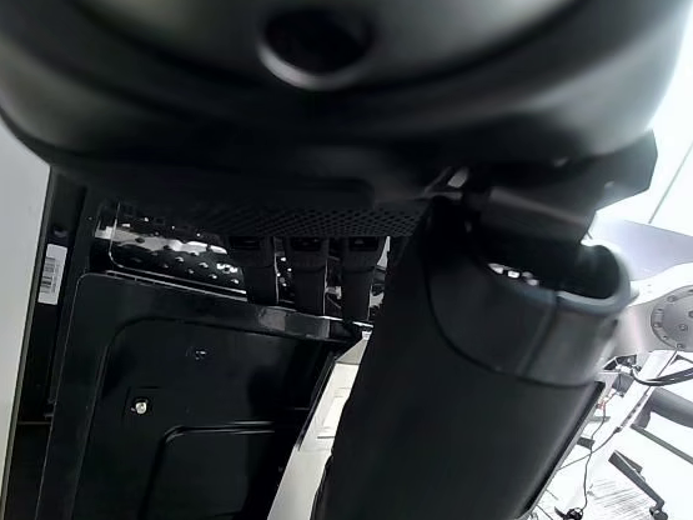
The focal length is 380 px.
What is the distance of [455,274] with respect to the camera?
0.060 metres

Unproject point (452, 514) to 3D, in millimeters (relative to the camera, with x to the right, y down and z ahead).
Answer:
(20, 49, 69)

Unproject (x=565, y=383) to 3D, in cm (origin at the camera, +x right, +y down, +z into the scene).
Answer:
(3.6, 2.0, 6.0)

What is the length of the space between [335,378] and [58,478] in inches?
5.84

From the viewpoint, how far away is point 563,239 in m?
0.062

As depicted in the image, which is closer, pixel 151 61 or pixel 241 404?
pixel 151 61

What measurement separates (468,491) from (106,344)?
167mm

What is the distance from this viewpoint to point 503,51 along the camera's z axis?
4.7 centimetres

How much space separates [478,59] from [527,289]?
1.28 inches

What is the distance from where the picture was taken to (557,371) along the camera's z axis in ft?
0.195

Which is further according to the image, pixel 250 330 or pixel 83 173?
pixel 250 330

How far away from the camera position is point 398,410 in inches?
2.66

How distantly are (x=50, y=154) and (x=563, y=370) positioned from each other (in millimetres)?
88

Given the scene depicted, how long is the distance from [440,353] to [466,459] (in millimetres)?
21

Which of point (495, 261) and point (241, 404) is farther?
point (241, 404)

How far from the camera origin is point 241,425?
22.1 cm

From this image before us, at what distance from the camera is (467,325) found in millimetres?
60

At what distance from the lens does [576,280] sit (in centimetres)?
6.3

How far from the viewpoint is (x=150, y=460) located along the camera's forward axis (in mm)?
200

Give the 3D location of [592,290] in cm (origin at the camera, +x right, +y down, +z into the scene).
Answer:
(4.1, 0.5, 6.2)

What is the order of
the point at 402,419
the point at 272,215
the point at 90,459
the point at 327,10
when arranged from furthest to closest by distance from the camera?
1. the point at 90,459
2. the point at 272,215
3. the point at 402,419
4. the point at 327,10

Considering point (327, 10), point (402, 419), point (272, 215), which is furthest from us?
point (272, 215)
